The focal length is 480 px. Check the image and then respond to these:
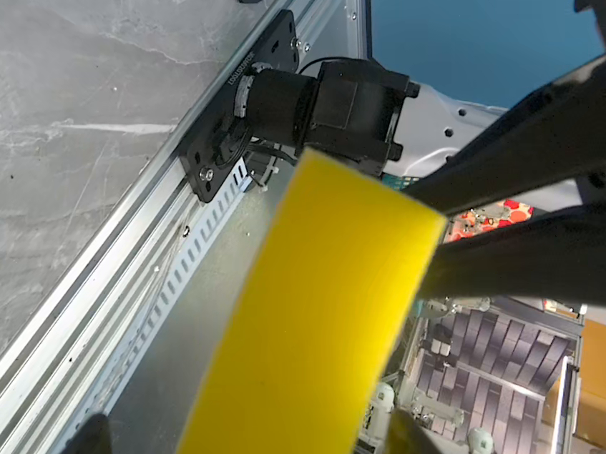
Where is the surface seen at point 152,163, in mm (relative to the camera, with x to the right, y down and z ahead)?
(-115, -46, 351)

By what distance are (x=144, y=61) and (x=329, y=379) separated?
284 millimetres

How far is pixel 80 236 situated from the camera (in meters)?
0.30

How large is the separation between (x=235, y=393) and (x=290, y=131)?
0.34m

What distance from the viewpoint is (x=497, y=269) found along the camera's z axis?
10.4 cm

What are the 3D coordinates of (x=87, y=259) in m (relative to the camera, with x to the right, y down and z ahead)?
(-0.147, 0.020, 0.317)

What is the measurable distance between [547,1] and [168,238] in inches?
20.48

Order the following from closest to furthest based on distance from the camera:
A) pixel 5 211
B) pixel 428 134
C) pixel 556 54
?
pixel 5 211 → pixel 428 134 → pixel 556 54

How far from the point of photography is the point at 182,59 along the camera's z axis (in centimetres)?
34.6

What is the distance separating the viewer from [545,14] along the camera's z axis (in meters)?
0.60

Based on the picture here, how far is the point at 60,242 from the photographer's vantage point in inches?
11.42

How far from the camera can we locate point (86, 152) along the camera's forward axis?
0.945 feet

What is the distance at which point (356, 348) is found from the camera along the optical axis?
8.4cm

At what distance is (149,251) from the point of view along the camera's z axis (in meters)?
0.38

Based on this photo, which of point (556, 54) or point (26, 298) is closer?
point (26, 298)

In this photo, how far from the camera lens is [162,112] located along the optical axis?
0.34 meters

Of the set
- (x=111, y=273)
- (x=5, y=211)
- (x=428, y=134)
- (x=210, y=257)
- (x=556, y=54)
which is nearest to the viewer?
(x=5, y=211)

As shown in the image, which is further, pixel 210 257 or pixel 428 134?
pixel 210 257

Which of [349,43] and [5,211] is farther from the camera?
[349,43]

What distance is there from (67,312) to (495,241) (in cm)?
29.5

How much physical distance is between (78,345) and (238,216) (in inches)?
8.25

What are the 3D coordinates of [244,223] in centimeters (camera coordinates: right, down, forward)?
(-6.6, -0.6, 52.0)
